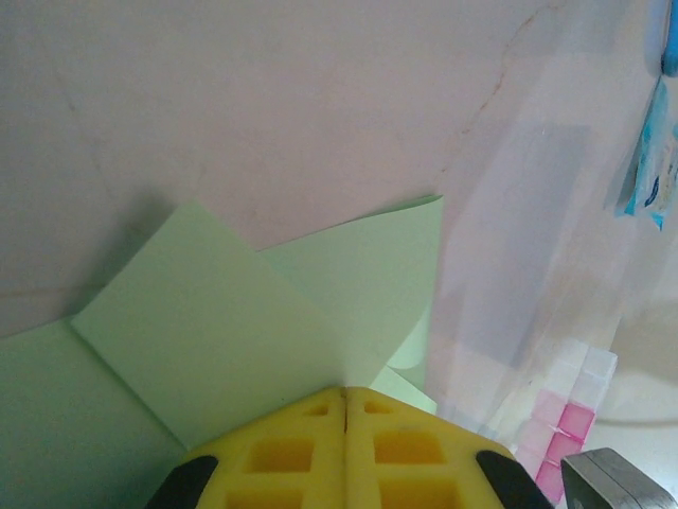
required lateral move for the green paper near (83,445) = left
